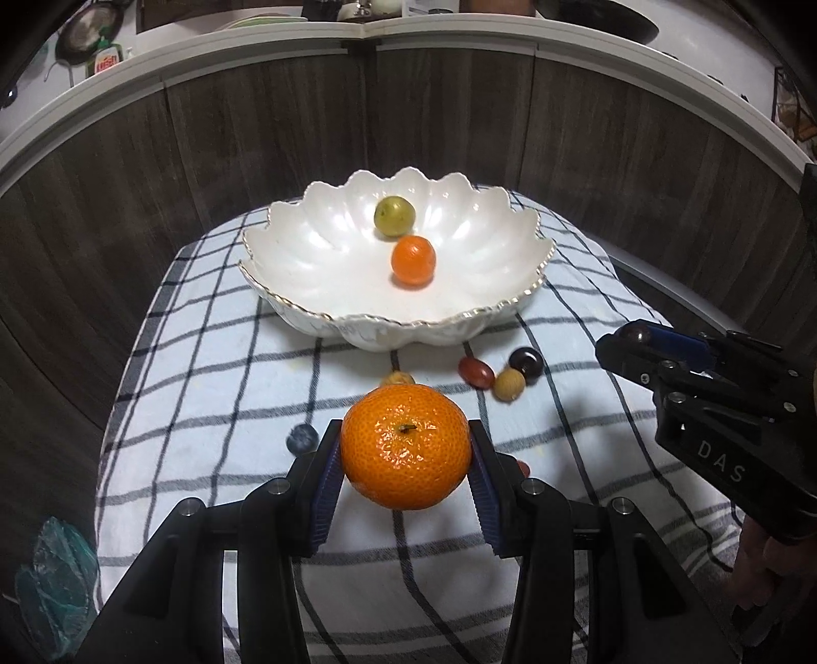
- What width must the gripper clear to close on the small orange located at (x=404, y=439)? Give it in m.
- Approximately 0.043 m
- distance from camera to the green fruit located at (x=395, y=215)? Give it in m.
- Approximately 0.323 m
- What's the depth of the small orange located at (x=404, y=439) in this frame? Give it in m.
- Approximately 0.091 m
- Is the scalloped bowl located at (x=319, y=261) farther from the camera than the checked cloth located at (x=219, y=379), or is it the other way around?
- The scalloped bowl
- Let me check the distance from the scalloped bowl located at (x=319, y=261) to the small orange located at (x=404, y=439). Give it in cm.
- Approximately 27.6 cm
